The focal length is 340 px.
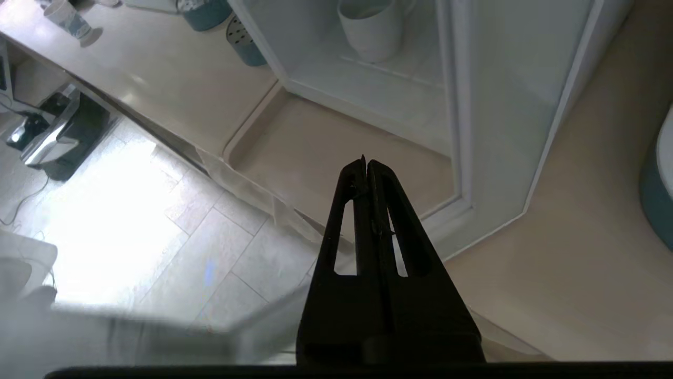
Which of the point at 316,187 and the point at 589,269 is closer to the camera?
the point at 589,269

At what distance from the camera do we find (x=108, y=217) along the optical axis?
2.023 m

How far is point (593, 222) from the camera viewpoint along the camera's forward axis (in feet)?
1.101

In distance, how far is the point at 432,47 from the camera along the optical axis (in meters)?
0.431

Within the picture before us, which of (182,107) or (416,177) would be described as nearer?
(416,177)

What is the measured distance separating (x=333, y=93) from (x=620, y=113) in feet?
1.102

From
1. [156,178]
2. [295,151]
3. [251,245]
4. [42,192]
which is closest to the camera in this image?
[295,151]

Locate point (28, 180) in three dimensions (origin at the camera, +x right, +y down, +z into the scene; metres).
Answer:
(-2.286, -0.071, 2.514)

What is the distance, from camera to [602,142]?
365 millimetres

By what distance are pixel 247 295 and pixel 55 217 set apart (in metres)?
1.693

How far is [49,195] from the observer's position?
237.5cm

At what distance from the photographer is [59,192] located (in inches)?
92.17

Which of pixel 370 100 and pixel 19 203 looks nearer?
pixel 370 100

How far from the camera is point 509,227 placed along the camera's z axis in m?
0.362

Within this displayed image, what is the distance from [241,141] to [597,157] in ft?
1.518

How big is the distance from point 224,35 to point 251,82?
194mm

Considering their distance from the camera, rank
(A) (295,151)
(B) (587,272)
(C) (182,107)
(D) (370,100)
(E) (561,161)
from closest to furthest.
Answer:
(B) (587,272)
(E) (561,161)
(D) (370,100)
(A) (295,151)
(C) (182,107)

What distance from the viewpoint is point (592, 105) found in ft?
1.265

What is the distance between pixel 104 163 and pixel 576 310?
8.678ft

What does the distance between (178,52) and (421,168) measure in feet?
2.149

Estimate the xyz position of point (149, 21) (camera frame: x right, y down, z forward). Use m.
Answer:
(-0.502, -0.452, 0.907)

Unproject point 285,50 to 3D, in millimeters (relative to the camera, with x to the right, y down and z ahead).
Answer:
(-71, -198, 480)

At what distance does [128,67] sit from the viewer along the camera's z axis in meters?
0.838
